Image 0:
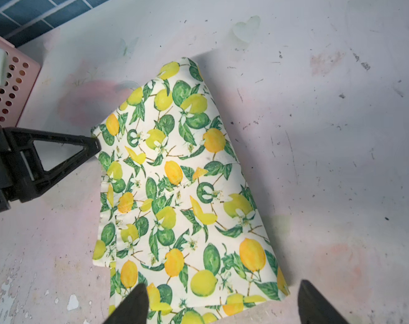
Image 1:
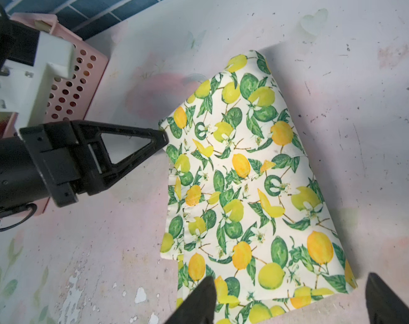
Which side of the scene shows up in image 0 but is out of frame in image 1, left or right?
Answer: right
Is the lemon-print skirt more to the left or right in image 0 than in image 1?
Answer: left
